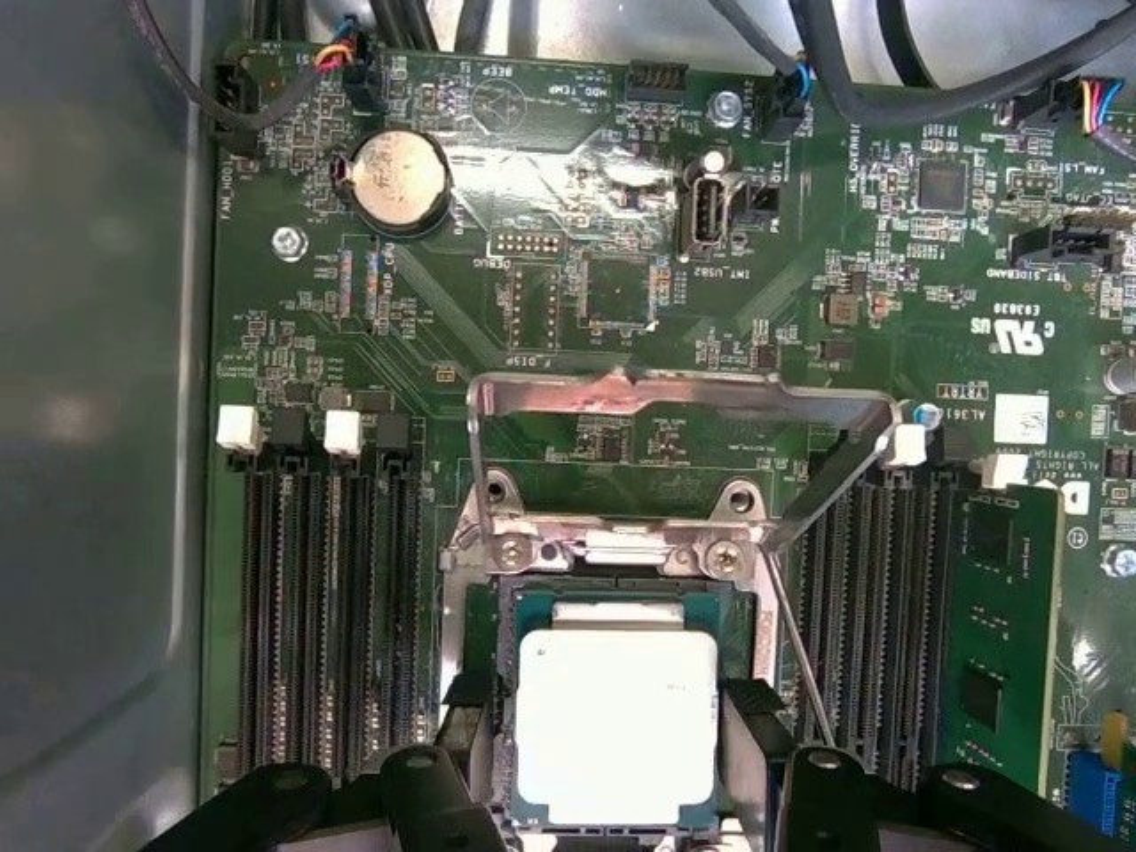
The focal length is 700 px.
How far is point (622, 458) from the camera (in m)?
0.159
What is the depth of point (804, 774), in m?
0.099
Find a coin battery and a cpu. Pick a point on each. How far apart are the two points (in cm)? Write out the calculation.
Coin battery: at (394, 176), depth ≈ 14.9 cm
Cpu: at (615, 730), depth ≈ 14.7 cm
Offset across the image ≈ 12.6 cm
Depth offset = 14.9 - 14.7 = 0.2 cm
Distance = sqrt(offset across the image^2 + depth offset^2) = sqrt(12.6^2 + 0.2^2) = 12.6 cm
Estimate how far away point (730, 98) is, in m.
0.157
